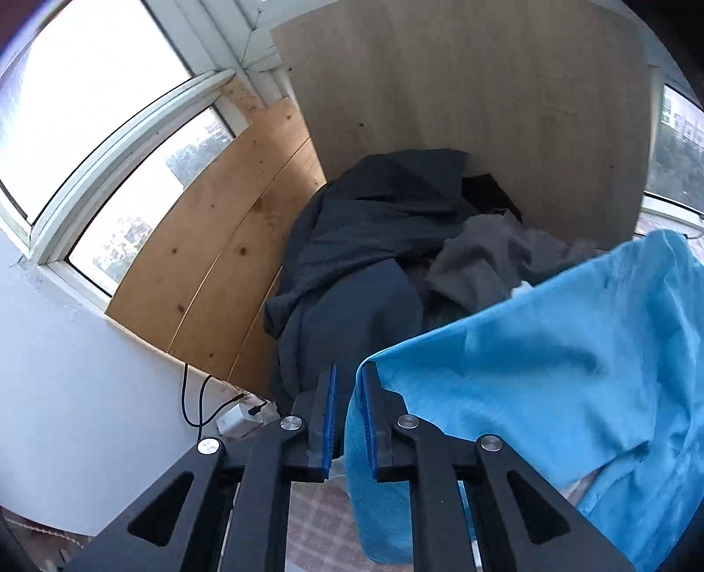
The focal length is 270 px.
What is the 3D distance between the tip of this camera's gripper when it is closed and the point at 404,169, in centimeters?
26.1

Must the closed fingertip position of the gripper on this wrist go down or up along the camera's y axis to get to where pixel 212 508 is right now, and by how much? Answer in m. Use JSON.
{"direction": "down", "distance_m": 0.019}

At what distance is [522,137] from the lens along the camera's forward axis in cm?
25.5

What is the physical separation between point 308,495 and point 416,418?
0.294 m

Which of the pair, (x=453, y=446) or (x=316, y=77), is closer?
(x=453, y=446)

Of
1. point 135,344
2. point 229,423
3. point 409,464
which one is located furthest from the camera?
point 229,423

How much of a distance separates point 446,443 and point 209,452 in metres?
0.067

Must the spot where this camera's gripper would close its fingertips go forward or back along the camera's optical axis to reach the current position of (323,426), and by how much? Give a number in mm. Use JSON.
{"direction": "back", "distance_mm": 52}

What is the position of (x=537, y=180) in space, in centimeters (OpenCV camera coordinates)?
(26.8, -16.6, 28.7)

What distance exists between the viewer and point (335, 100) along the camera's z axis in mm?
306

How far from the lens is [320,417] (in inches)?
3.24

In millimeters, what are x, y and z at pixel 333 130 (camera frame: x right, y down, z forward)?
(-23, -245, 343)

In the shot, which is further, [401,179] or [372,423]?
[401,179]

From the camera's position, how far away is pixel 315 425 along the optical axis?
0.079 meters

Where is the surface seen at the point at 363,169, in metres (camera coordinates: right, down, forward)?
(0.018, -0.163, 0.317)

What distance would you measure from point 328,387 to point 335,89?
373mm

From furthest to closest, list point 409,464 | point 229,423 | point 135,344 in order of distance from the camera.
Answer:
point 229,423 → point 135,344 → point 409,464

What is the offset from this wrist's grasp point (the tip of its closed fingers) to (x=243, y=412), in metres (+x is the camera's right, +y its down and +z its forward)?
(-0.145, 0.124, 0.197)

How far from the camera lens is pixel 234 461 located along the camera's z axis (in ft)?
0.206

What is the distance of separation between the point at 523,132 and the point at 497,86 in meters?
0.069

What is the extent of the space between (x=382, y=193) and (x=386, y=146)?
0.327ft

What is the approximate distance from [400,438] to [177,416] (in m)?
0.342

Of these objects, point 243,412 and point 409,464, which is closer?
point 409,464

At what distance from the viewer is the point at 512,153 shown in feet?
0.909

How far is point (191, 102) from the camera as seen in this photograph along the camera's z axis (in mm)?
286

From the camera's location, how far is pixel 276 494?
4.8 cm

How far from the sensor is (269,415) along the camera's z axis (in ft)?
1.132
